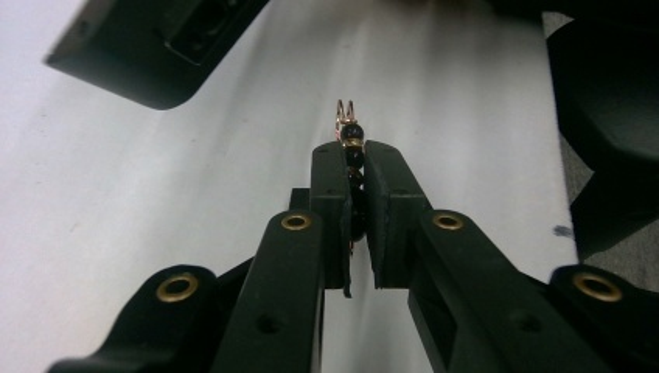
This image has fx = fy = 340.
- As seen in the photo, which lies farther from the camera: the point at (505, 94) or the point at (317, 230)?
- the point at (505, 94)
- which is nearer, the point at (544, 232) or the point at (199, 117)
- the point at (544, 232)
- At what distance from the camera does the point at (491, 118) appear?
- 139 mm
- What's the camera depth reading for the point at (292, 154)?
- 135 mm
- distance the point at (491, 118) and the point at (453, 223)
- 82 mm
